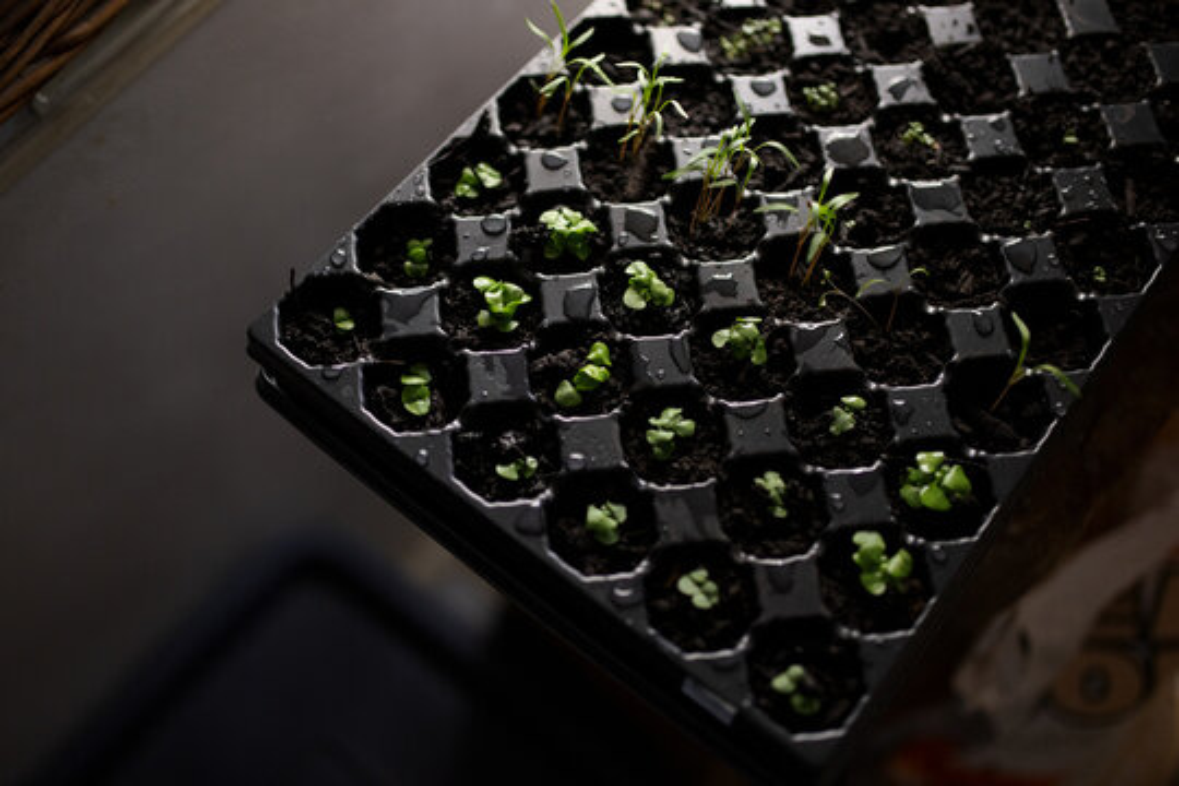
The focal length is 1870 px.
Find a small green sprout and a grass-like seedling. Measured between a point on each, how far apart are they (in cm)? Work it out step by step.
Small green sprout: at (1025, 372), depth ~ 62.0 cm
Grass-like seedling: at (728, 167), depth ~ 65.2 cm
Offset in the image plane ~ 12.0 cm
Depth offset = 65.2 - 62.0 = 3.2 cm
Total distance = sqrt(offset in the image plane**2 + depth offset**2) = sqrt(12.0**2 + 3.2**2) = 12.4 cm
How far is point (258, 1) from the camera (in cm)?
68.0
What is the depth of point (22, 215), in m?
0.637
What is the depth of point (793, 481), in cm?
60.7
